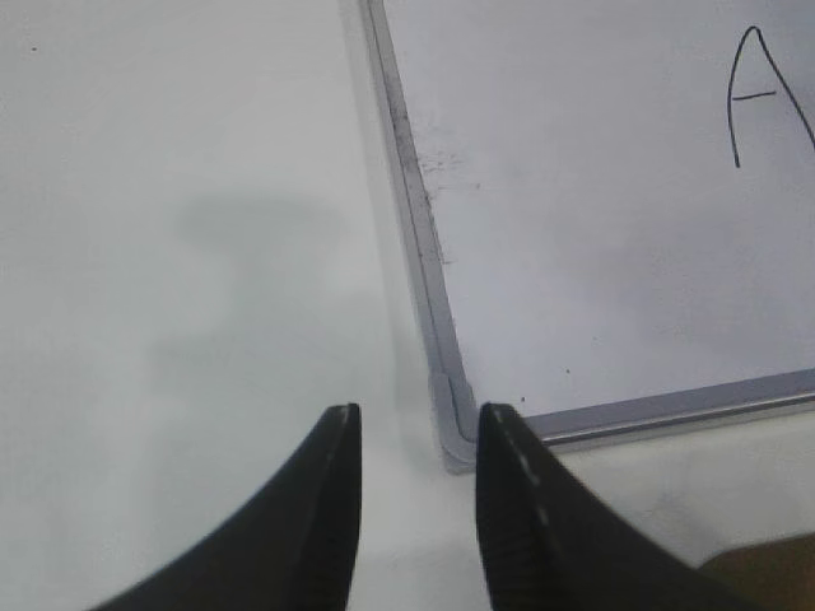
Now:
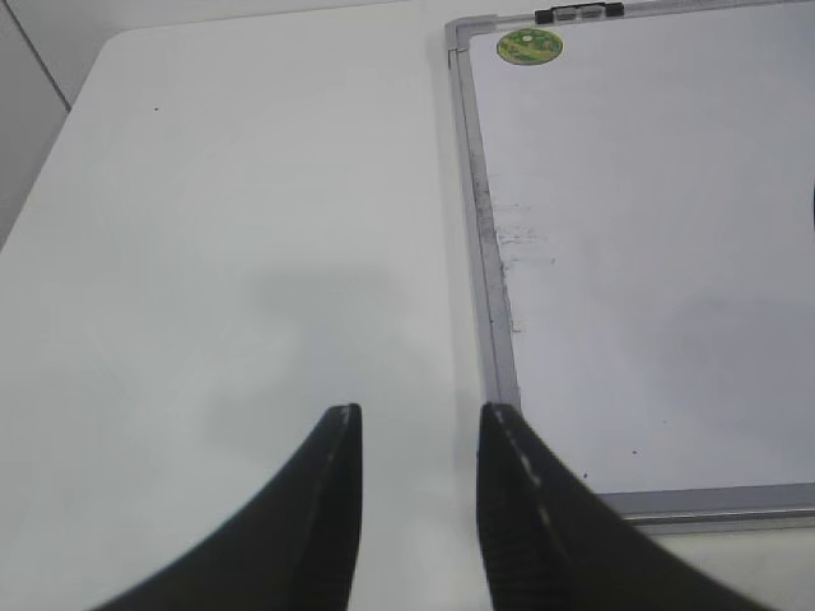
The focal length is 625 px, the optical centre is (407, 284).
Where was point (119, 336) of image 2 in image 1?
[22, 308]
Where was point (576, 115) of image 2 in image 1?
[491, 26]
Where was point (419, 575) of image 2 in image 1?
[369, 516]
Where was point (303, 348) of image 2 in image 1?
[227, 301]
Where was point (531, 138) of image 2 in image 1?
[447, 54]
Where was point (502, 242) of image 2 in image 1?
[425, 170]
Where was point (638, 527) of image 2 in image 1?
[576, 443]
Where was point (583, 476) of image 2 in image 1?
[522, 400]
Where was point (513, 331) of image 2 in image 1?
[444, 263]
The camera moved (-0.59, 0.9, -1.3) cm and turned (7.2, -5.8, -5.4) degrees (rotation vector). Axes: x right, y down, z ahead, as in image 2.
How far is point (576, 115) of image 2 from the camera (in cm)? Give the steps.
Match in image 1: (491, 26)
Lens distortion: small
Without the rotation = (491, 26) rotated by (-7.2, 5.8, 5.4) degrees = (572, 121)
Disparity in y = 121 − 115 = 6 px, too small to triangulate
Depth by eye ≈ 47.9 cm
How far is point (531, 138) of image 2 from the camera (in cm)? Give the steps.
Match in image 1: (447, 54)
Lens distortion: small
Without the rotation = (447, 54) rotated by (-7.2, 5.8, 5.4) degrees = (526, 145)
Disparity in y = 145 − 138 = 7 px, too small to triangulate
Depth by eye ≈ 46.8 cm
